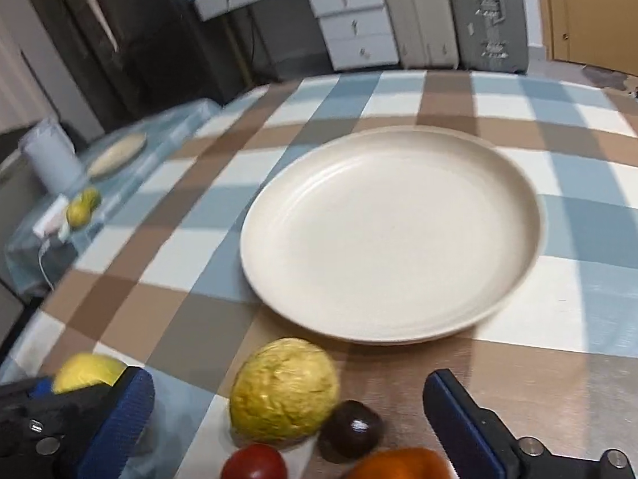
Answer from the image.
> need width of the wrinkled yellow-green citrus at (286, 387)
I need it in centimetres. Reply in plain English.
The wrinkled yellow-green citrus at (286, 387) measures 4.7 centimetres across.
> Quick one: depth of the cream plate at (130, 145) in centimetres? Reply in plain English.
The cream plate at (130, 145) has a depth from the camera of 84.9 centimetres.
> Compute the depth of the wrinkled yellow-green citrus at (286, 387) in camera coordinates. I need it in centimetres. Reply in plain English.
The camera is separated from the wrinkled yellow-green citrus at (286, 387) by 13.7 centimetres.
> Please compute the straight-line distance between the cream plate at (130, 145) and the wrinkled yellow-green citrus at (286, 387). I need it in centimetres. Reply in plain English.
Measured in 3D, the distance from the cream plate at (130, 145) to the wrinkled yellow-green citrus at (286, 387) is 93.0 centimetres.
